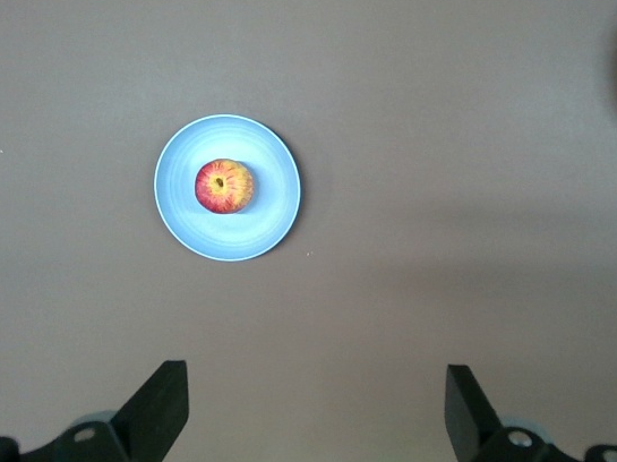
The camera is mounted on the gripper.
Q1. How big is the gap between the gripper tips and the apple at column 224, row 187, in centimetres?
A1. ~43.0 centimetres.

